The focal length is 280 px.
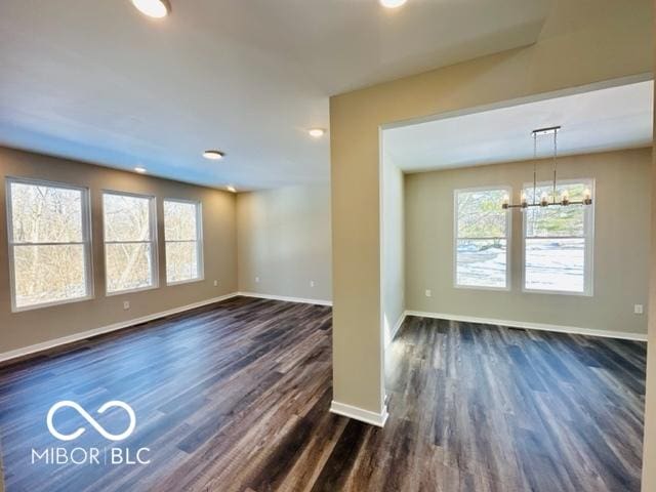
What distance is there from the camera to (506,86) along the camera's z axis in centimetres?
172

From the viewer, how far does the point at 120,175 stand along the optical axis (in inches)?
181

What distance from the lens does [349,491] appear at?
1611 millimetres

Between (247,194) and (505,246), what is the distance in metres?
5.60

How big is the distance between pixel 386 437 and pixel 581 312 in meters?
3.85

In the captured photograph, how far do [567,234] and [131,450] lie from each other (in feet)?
18.5

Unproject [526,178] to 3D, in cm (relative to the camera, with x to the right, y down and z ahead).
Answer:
(307, -104, 426)

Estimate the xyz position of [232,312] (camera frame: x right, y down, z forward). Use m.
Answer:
(-1.91, 1.32, 5.48)

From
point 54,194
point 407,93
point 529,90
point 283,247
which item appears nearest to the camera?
point 529,90

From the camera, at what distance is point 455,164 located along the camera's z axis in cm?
441

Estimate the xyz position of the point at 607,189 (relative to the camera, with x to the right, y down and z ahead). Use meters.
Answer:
(3.91, -0.80, 3.86)

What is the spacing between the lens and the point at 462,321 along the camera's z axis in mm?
4656

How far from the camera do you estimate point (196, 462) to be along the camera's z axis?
1.83 metres

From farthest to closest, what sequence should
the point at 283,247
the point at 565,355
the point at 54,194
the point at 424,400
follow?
the point at 283,247 → the point at 54,194 → the point at 565,355 → the point at 424,400

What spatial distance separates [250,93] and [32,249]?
152 inches

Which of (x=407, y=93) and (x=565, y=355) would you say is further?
(x=565, y=355)

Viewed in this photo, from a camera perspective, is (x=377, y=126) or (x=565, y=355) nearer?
(x=377, y=126)

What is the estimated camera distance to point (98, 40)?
158cm

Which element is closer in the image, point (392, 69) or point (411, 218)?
point (392, 69)

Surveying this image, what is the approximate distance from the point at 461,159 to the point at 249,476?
442cm

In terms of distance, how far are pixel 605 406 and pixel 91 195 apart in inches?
262

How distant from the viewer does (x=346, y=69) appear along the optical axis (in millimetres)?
1866

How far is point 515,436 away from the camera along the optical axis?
6.67 ft
